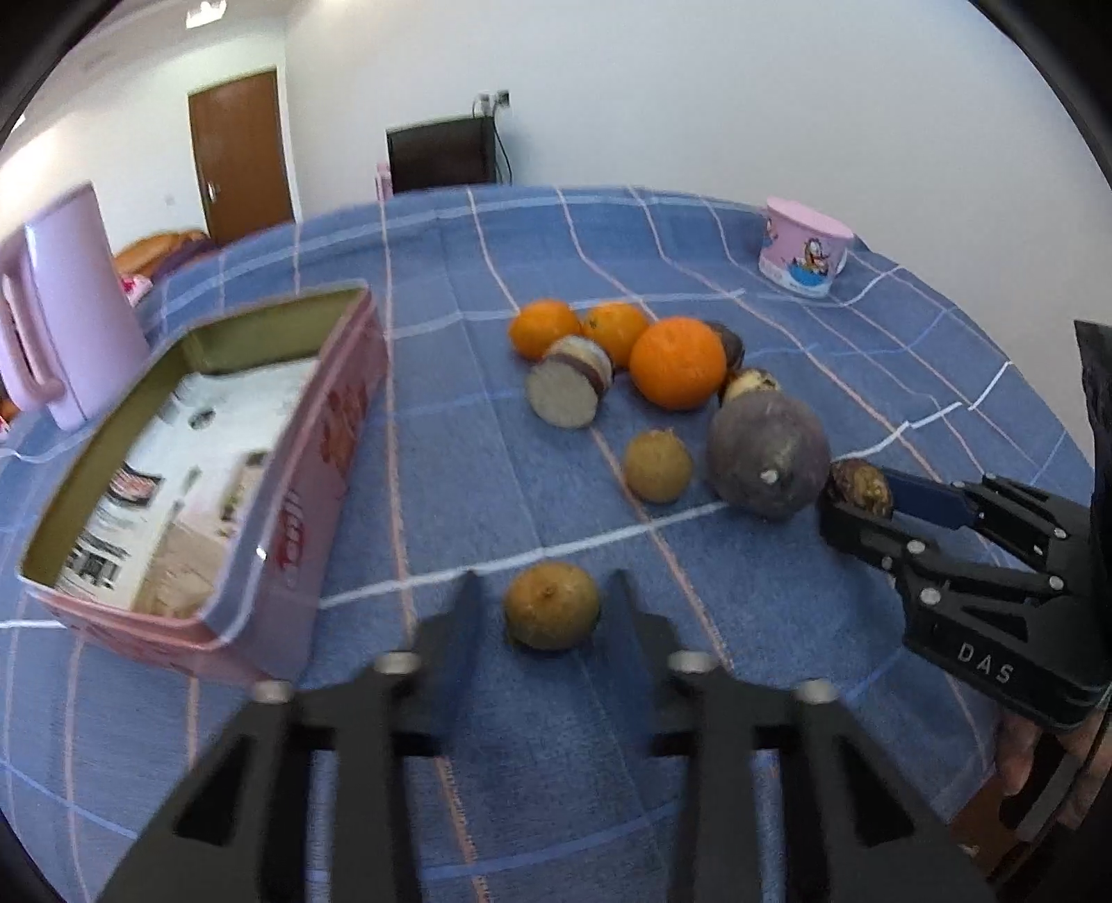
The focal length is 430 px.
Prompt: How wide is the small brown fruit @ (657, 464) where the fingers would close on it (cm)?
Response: Approximately 2.7 cm

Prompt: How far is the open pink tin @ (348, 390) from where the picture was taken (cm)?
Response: Approximately 16.9 cm

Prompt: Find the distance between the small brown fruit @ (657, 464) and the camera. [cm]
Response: Approximately 14.8 cm

